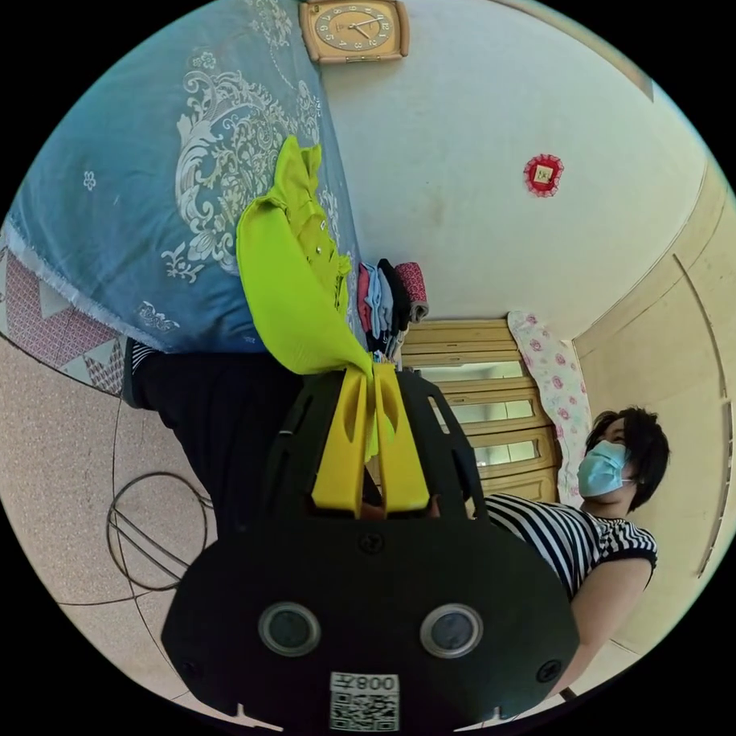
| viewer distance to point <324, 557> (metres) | 0.04 |
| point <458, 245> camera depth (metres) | 1.45 |
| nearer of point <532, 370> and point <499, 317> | point <532, 370> |
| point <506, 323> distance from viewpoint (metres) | 2.26 |
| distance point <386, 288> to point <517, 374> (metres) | 1.72 |
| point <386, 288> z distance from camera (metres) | 1.38 |
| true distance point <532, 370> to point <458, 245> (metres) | 1.49 |
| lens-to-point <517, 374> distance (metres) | 2.08 |
